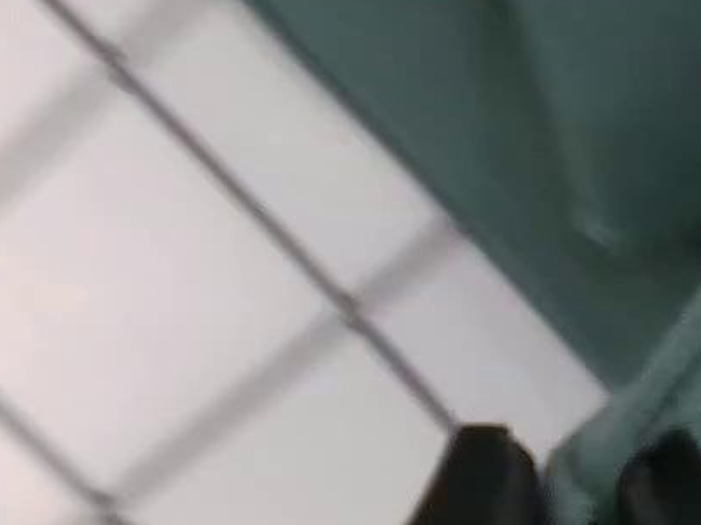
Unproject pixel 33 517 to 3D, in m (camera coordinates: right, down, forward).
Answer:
(-0.044, 0.036, 0.229)

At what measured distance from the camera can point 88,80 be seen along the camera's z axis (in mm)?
198

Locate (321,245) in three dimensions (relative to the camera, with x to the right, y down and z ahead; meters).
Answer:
(-0.004, -0.002, 0.203)

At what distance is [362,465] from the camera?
217mm

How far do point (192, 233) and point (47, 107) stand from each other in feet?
0.079

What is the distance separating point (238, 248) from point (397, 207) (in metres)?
0.022

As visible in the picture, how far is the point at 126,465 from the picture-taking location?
22.3cm

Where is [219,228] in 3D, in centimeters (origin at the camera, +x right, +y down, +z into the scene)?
(-1.7, -0.5, 20.5)

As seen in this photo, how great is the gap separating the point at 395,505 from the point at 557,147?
0.059m

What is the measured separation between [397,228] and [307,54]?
0.026 meters

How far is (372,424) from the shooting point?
0.214 m

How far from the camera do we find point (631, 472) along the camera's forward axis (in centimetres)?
10.5

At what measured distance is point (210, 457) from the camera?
0.220 metres

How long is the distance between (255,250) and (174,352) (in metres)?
0.020

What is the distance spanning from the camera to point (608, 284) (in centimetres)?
20.0

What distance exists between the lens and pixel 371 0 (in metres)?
0.187

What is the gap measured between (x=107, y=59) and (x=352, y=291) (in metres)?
0.043

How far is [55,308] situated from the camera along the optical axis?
0.702 feet
